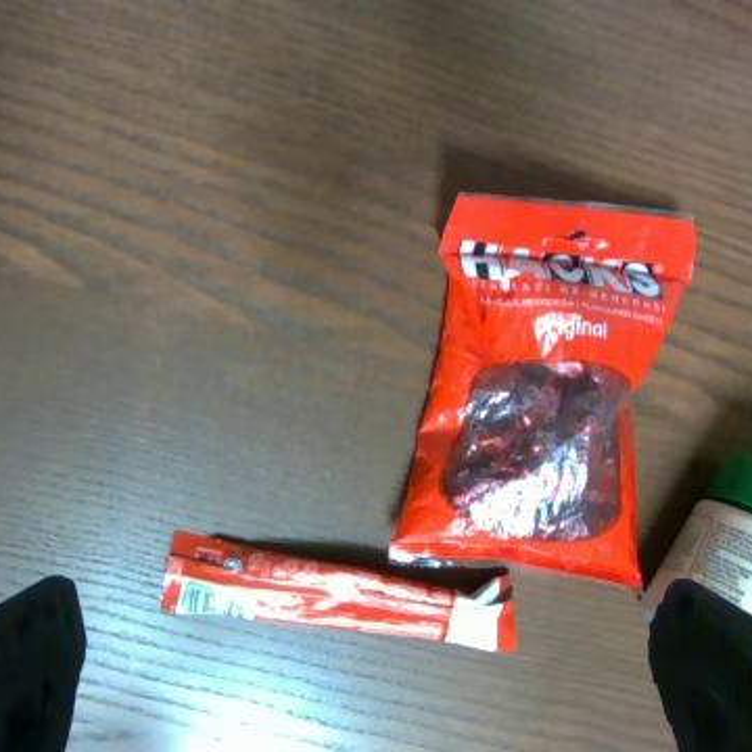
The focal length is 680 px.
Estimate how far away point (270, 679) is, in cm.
29.6
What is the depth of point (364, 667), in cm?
30.2
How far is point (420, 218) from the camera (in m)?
0.301
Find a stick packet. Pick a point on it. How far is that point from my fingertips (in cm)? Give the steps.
Where the fingertips would meet: at (356, 616), depth ≈ 9.5 cm
Stick packet: at (337, 594), depth ≈ 28.9 cm
Forward = object depth − fingertip depth = 28.9 − 9.5 = 19.4 cm
Right of the fingertips ≈ -1.0 cm
Down from the fingertips ≈ 5.9 cm
Distance = √(forward² + right² + down²) = √(19.4² + (-1.0)² + 5.9²) = 20.3 cm
